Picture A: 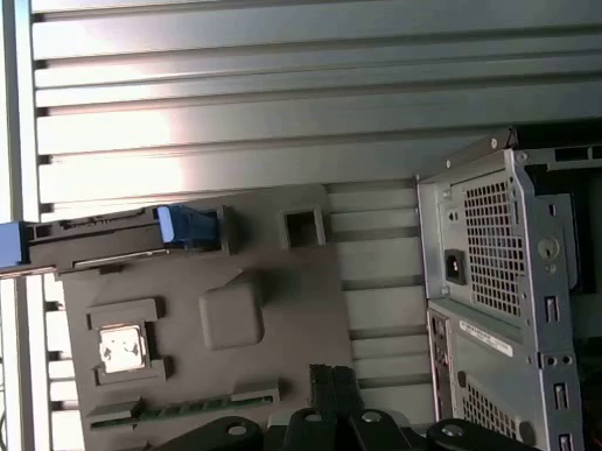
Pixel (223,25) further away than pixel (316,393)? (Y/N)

Y

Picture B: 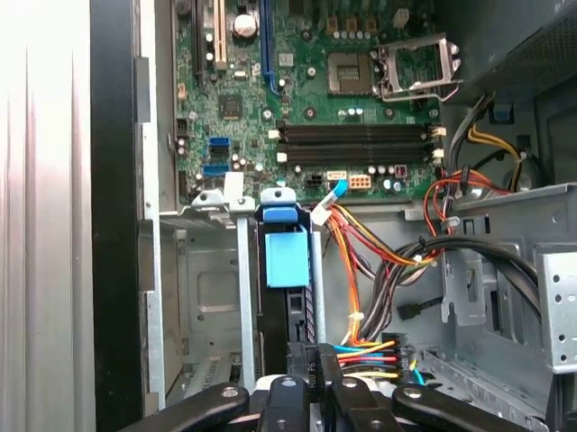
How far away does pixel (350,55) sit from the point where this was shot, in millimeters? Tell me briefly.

Depth: 334 millimeters.

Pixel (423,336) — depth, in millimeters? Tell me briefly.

338 millimeters from the camera.

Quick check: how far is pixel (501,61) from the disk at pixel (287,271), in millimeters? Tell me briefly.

It comes to 239 millimeters.

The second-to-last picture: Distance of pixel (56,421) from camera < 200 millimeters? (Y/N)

N

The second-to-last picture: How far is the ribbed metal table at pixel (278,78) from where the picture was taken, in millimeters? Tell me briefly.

That's 377 millimeters.

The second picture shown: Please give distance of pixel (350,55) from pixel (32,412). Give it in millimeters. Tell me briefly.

Roughly 429 millimeters.

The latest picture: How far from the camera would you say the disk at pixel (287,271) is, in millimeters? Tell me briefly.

The disk at pixel (287,271) sits about 174 millimeters away.

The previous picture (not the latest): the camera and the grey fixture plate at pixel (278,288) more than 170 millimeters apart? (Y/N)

Y

